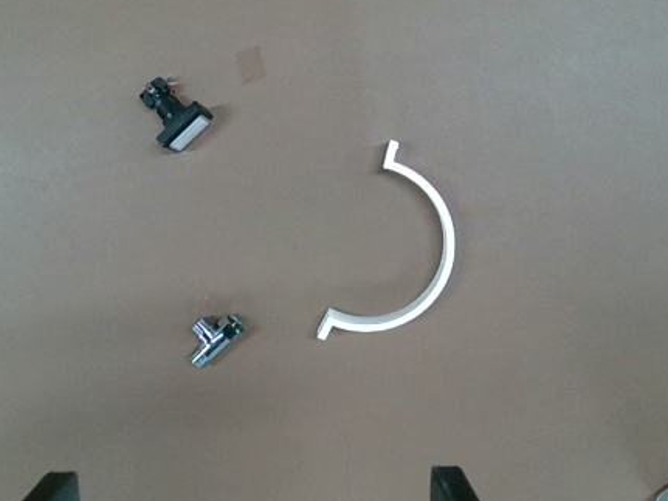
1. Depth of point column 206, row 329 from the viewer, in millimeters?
566 millimeters
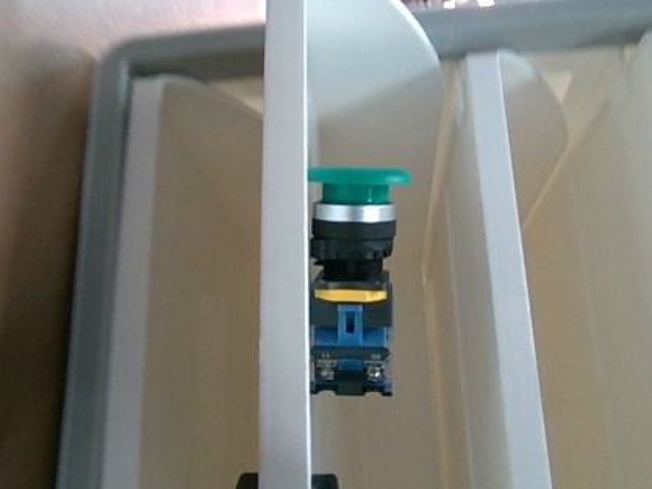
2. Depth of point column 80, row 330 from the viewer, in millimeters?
202 millimeters
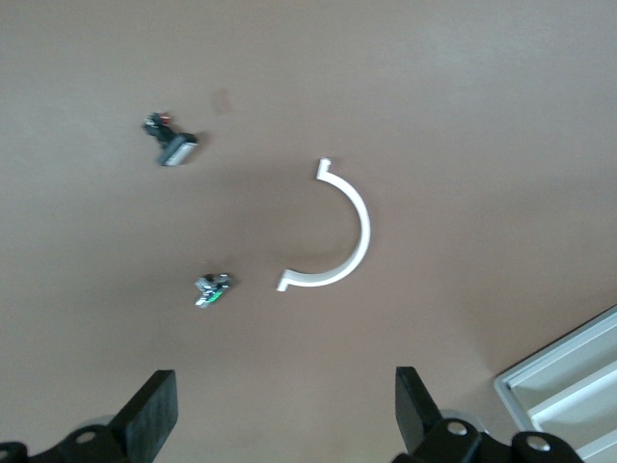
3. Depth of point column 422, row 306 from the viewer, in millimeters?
541 millimeters
